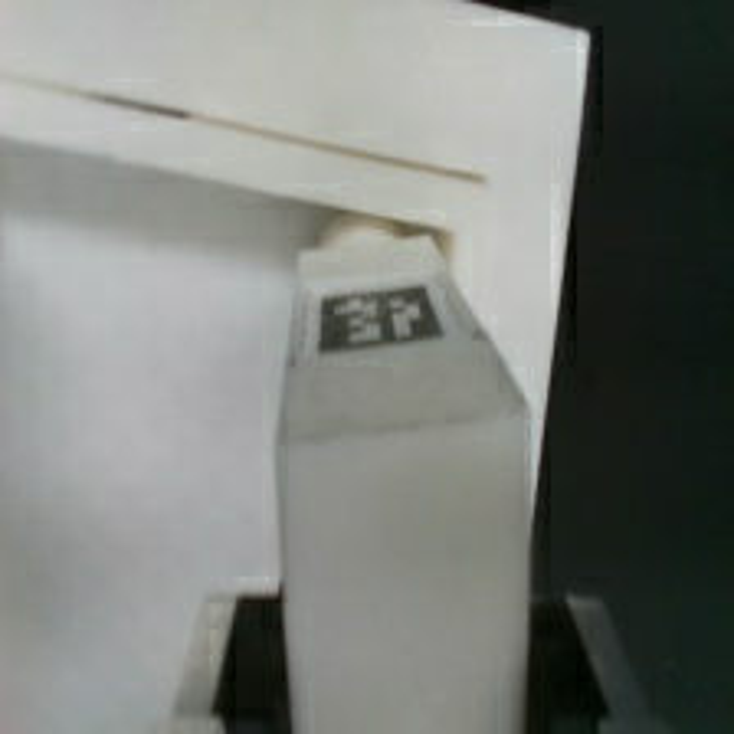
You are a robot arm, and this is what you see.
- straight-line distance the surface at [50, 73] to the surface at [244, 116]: 4.2 cm
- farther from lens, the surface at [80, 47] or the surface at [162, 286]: The surface at [162, 286]
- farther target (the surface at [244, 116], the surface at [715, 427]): The surface at [715, 427]
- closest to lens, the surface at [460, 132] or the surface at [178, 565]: The surface at [460, 132]
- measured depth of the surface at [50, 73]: 11.3 cm
